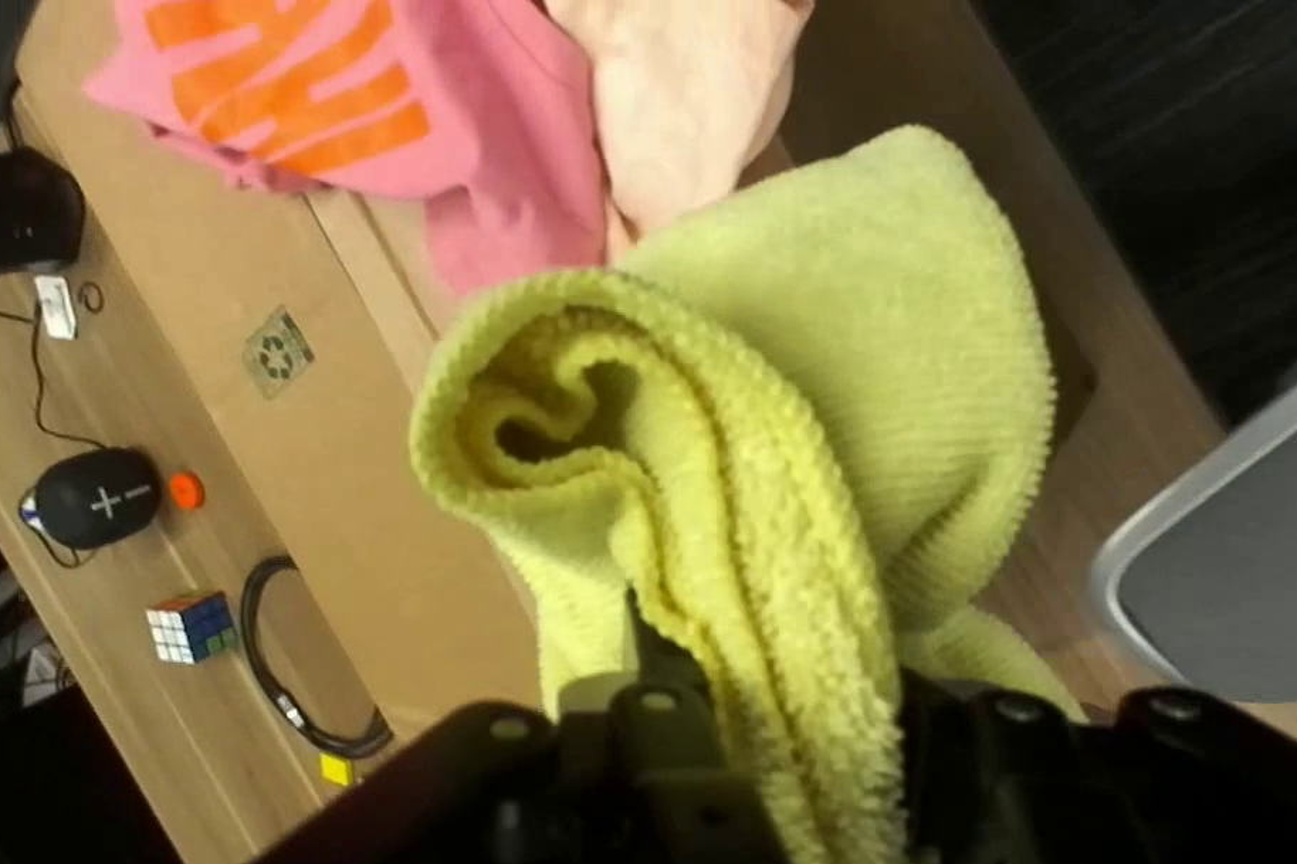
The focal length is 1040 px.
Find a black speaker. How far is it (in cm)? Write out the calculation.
Position in the image: (97, 498)
Edges: (30, 526), (158, 472)
Apparent size = sqrt((158 - 30)^2 + (526 - 472)^2) = 139 px
Real size: about 13.5 cm
Distance = focal length * real size / apparent size = 1040 * 13.5 / 139 = 101.0 cm
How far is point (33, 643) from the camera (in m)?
2.94
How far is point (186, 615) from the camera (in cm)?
107.3
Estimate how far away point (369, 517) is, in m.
0.55
